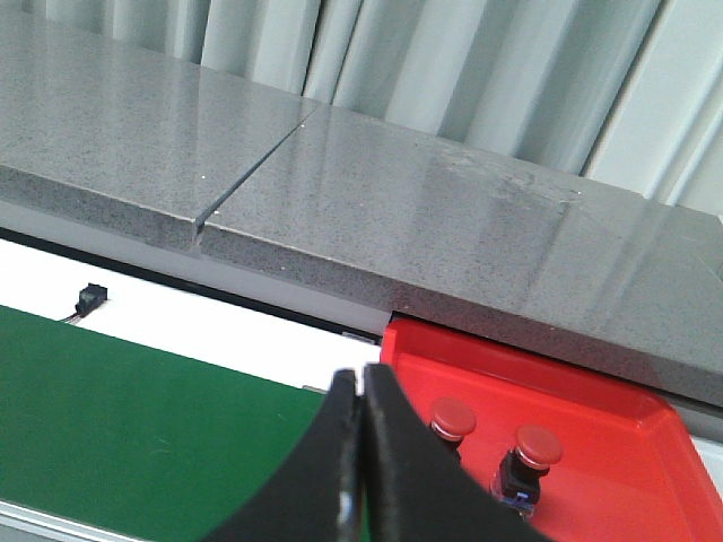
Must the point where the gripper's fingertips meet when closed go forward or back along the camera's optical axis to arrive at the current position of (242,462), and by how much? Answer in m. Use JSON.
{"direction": "forward", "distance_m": 0.248}

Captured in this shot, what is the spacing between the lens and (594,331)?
57.1cm

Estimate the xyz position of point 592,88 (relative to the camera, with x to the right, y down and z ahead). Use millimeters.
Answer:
(450, -325, 1076)

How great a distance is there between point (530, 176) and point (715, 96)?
1.188 ft

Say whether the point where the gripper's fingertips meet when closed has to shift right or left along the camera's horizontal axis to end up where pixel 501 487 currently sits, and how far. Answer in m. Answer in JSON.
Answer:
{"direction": "right", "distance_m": 0.112}

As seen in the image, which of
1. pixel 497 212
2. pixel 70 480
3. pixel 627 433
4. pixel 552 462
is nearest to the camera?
pixel 70 480

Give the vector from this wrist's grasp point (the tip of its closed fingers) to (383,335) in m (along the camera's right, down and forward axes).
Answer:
(0.026, 0.056, 0.514)

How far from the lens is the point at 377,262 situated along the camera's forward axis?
0.59 m

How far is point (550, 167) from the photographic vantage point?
114.4 centimetres

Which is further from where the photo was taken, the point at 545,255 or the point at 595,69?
the point at 595,69

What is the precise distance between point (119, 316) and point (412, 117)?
748 millimetres

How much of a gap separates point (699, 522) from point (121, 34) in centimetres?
120.6

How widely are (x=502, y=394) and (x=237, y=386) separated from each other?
30.0cm

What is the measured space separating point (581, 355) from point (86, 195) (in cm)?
53.6

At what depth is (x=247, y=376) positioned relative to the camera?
43.1 cm

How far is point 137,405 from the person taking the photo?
384 millimetres

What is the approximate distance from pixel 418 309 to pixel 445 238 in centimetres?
13.9

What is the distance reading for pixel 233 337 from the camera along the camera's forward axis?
0.58m

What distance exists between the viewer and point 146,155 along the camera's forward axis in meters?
0.69

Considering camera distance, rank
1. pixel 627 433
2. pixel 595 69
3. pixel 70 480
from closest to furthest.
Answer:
pixel 70 480 → pixel 627 433 → pixel 595 69

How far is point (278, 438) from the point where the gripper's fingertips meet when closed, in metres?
0.29

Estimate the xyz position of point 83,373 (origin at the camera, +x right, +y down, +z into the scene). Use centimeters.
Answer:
(-19.5, 8.1, 39.7)

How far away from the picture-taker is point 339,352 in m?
0.59

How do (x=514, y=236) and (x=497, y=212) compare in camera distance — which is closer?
(x=514, y=236)

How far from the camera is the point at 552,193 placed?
972mm

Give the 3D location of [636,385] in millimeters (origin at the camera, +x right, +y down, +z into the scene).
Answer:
(294, 134, 592)

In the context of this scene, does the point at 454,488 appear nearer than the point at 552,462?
Yes
